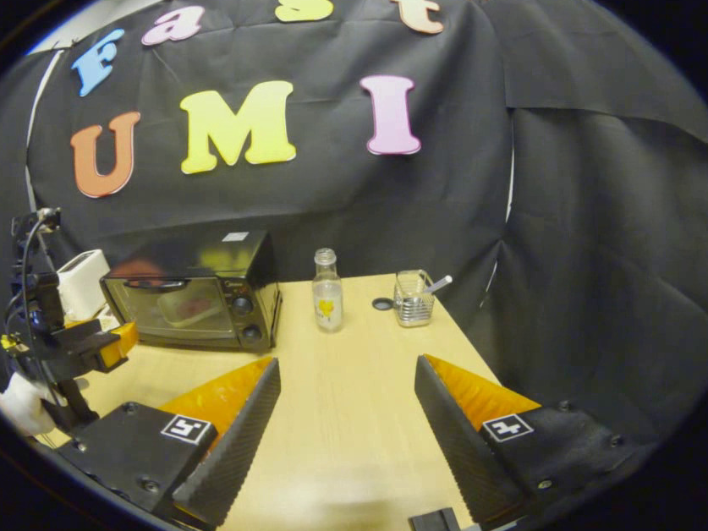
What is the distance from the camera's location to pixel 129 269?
429 mm

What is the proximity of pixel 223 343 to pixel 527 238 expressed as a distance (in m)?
0.924

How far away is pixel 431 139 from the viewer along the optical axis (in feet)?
2.344

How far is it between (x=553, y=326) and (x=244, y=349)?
86.5cm

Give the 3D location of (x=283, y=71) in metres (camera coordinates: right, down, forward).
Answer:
(-0.196, -0.635, 0.572)

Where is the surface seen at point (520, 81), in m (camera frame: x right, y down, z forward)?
(0.565, -0.679, 0.559)

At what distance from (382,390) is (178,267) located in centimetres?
44.6

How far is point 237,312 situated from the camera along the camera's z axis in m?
0.427

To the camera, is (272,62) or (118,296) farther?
(272,62)

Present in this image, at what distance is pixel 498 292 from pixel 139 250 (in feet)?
3.872

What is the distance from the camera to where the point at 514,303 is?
0.848 metres

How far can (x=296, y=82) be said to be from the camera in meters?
0.596

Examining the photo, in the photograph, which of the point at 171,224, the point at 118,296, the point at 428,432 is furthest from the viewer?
the point at 171,224

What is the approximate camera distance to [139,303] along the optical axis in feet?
1.383

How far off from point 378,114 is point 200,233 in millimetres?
649

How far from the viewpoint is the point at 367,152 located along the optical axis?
0.718m

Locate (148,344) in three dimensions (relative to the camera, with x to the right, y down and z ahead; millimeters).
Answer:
(-481, 218, 479)

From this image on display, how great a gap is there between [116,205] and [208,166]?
0.391 metres

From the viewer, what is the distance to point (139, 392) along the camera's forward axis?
1.134 ft

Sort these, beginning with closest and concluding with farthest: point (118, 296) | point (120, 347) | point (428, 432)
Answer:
1. point (120, 347)
2. point (428, 432)
3. point (118, 296)

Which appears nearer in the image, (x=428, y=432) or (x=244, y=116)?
(x=428, y=432)

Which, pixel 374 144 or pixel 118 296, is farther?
pixel 374 144

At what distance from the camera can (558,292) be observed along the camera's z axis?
0.646 m
